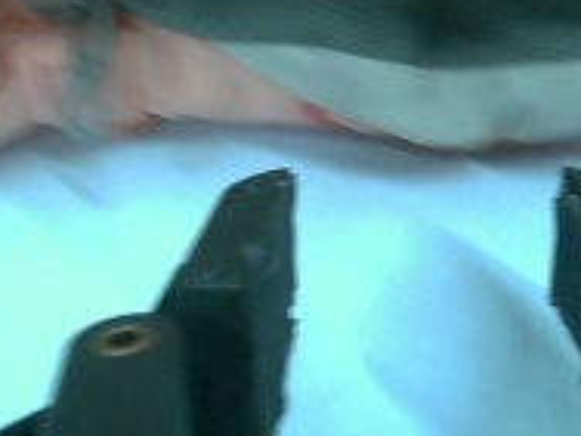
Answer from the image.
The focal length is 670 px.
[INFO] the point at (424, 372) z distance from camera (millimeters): 122
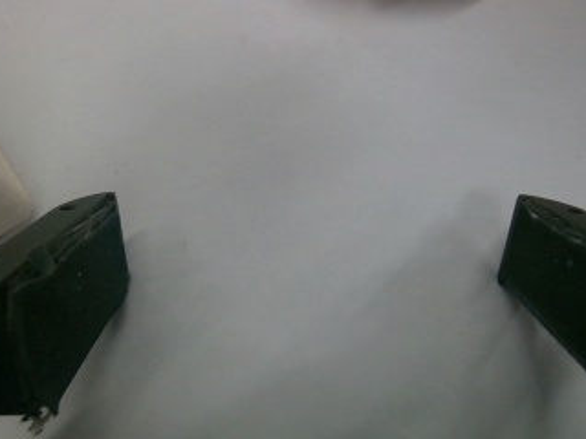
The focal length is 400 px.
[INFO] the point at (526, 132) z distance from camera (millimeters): 119
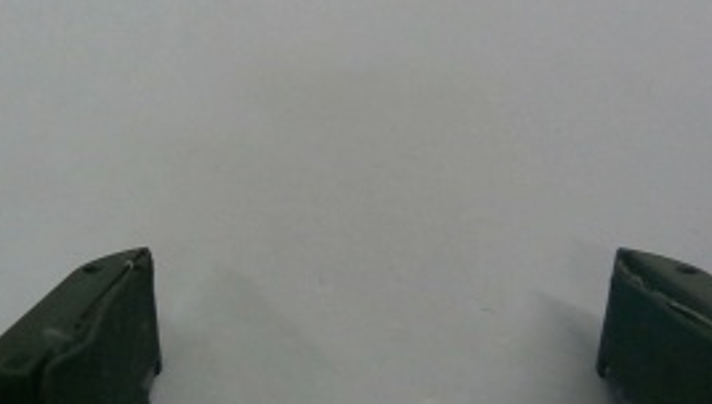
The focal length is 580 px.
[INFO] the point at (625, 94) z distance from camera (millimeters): 146
